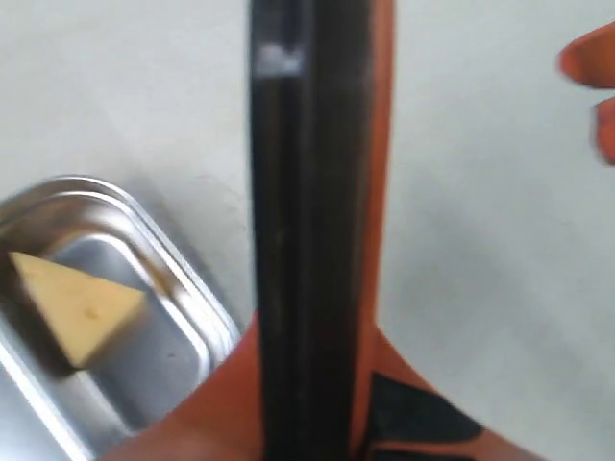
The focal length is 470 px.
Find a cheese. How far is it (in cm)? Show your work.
Position in the image: (78, 308)
Edge pixels: (56, 342), (80, 271)
Apparent size = sqrt((80 - 56)^2 + (342 - 271)^2) = 75 px
Actual size: about 3.9 cm
Depth = focal length * actual size / apparent size = 470 * 3.9 / 75 = 24.4 cm
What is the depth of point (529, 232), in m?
0.41
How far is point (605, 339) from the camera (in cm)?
38.8
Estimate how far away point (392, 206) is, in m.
0.38
